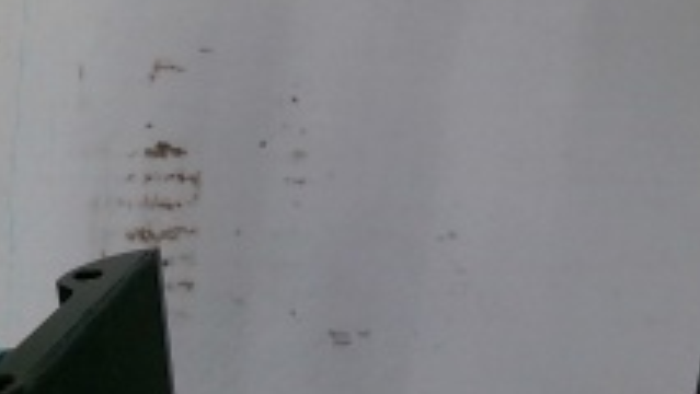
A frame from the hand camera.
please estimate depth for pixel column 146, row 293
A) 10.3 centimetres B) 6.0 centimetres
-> A
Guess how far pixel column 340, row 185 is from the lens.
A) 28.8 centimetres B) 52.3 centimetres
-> A
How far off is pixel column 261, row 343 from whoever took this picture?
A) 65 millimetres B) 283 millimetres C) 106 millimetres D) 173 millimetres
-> B
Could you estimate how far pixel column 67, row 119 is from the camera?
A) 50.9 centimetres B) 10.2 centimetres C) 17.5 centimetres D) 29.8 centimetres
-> D
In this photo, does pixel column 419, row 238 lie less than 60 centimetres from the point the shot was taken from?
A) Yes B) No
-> A
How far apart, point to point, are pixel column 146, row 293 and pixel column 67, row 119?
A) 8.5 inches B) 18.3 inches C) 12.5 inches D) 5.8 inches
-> A
